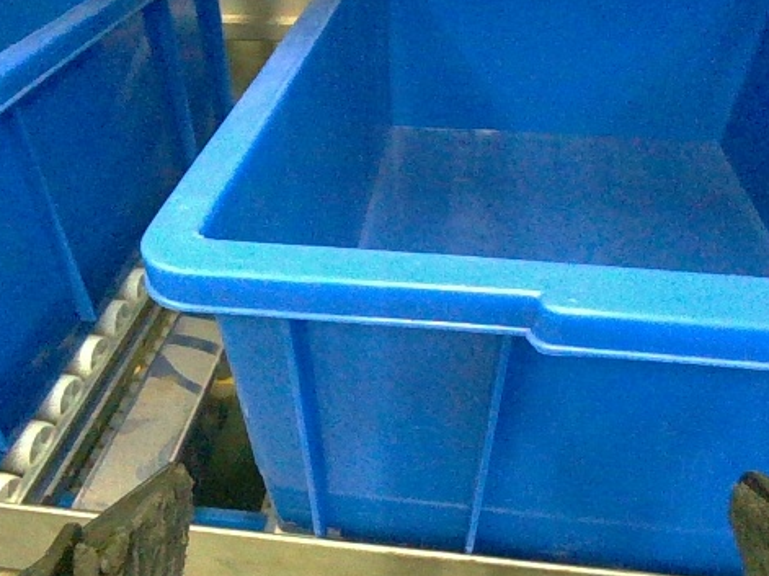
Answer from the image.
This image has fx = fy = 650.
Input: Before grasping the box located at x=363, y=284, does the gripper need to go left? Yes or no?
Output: yes
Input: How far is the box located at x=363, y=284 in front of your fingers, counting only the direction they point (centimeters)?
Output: 7.2 cm
